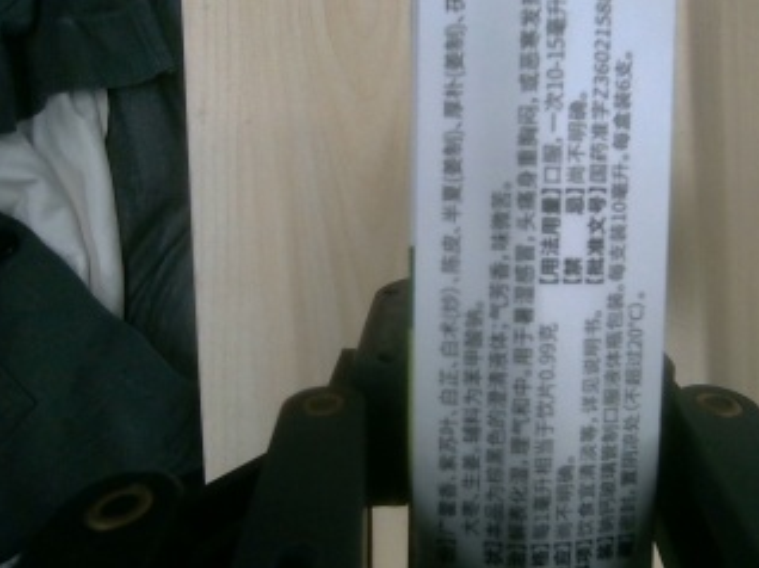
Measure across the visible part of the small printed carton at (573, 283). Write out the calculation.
True span ≈ 3.1 cm
Opposite edges: (412, 282), (665, 285)
Span in pixels = √((665 − 412)² + (285 − 282)²) = 253 px
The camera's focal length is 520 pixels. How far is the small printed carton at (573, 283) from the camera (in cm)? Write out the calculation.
Depth = focal length × true span / span in pixels = 520 × 3.1 / 253 = 6.4 cm
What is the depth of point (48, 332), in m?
0.25
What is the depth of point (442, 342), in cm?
6.3
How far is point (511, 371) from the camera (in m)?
0.06
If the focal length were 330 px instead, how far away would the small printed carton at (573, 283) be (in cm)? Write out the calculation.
Depth = focal length × true span / span in pixels = 330 × 3.1 / 253 = 4.0 cm
